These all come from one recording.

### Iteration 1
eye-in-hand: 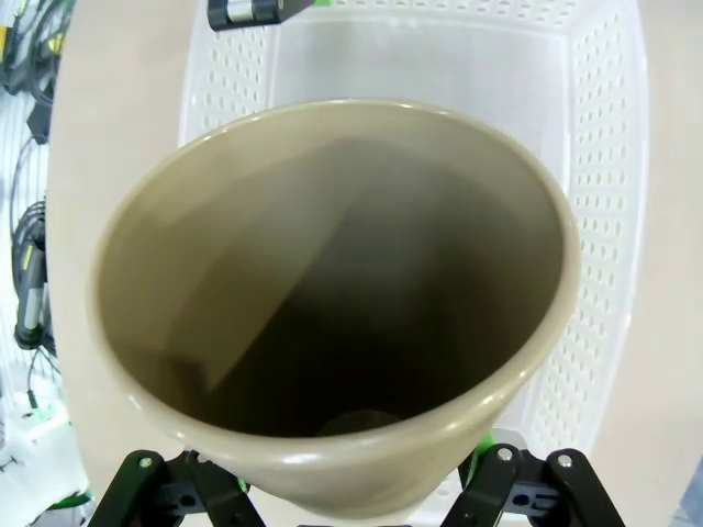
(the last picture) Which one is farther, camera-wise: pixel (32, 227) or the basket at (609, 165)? pixel (32, 227)
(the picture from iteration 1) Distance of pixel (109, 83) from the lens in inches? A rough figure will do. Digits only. 10

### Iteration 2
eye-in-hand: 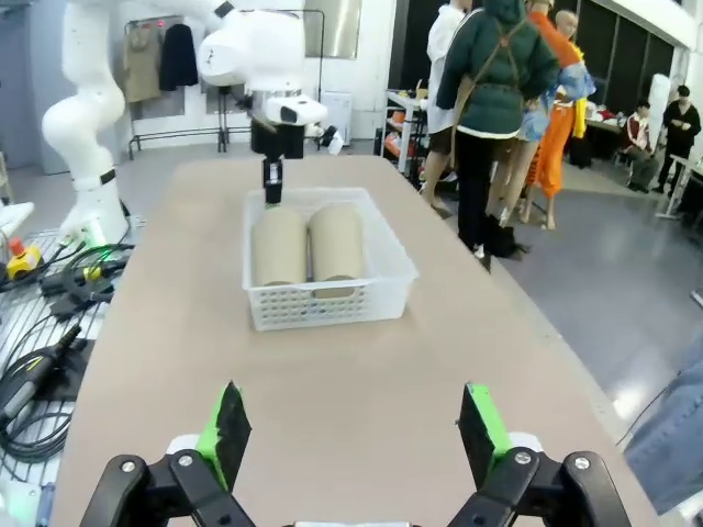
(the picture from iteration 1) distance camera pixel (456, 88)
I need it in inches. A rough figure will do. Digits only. 8
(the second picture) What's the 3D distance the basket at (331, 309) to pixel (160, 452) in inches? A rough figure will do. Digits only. 10
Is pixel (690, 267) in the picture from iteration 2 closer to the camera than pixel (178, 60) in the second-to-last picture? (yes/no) no
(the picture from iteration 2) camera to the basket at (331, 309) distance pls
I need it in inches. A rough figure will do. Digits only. 19
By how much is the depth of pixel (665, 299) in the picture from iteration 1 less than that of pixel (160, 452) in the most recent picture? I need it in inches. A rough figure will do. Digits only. 5
